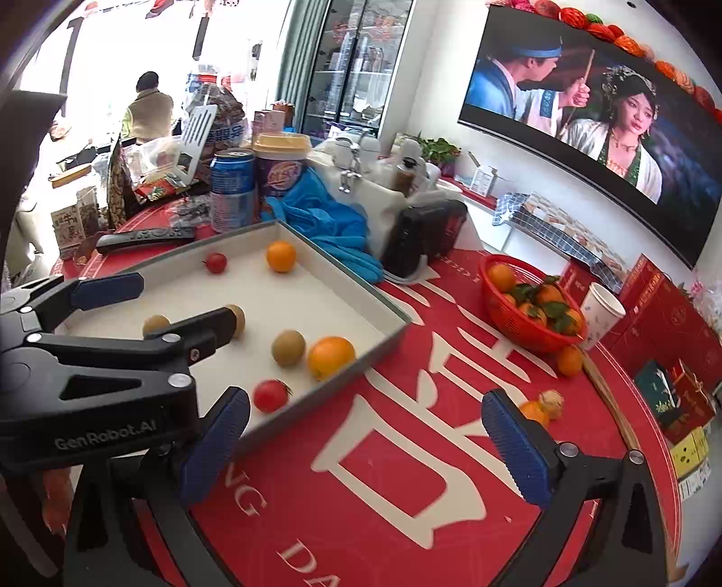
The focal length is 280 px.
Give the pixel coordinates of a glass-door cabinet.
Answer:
[357,67]

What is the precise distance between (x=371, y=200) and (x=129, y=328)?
0.968ft

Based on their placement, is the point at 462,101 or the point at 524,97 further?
the point at 462,101

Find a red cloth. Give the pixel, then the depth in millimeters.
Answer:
[428,452], 180 millimeters

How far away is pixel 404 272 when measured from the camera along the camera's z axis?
33.4cm

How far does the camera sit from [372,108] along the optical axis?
1707 mm

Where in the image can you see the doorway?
(107, 62)

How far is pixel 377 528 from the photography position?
0.132 metres

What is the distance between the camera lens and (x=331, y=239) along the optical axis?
0.308 metres

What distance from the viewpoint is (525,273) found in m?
0.366

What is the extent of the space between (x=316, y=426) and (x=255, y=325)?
105mm

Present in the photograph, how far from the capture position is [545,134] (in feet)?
3.819

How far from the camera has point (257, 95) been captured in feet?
6.508

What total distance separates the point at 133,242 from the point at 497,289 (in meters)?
0.468

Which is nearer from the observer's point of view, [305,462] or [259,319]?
[305,462]

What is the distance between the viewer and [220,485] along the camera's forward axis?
130 mm

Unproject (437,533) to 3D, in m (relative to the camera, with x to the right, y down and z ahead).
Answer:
(0.047, 0.145, 0.132)

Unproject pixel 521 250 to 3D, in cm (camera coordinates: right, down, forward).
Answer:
(92.1, -34.1, 141.0)

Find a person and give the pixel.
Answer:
(149,112)

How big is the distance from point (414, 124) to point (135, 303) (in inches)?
86.06

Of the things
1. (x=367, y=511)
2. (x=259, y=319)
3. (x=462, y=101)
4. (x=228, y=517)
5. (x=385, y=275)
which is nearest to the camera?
(x=228, y=517)
